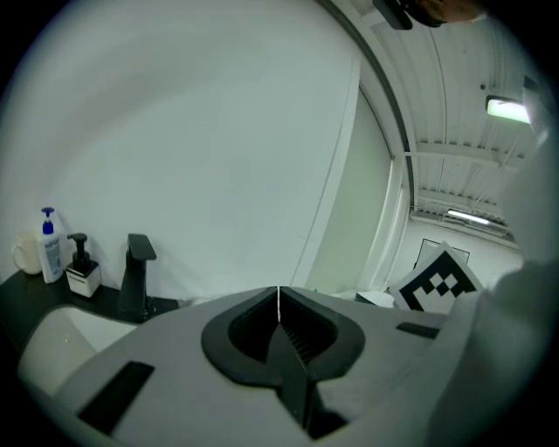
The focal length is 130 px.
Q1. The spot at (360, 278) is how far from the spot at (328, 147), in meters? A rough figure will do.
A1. 1.89 m

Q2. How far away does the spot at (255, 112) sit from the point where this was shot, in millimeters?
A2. 308 mm

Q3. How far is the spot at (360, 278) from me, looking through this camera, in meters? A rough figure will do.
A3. 1.64 m

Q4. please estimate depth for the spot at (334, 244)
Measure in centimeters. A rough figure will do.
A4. 100 cm

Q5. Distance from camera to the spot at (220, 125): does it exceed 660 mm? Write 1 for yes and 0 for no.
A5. 0

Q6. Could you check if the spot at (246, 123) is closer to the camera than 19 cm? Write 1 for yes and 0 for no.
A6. 0

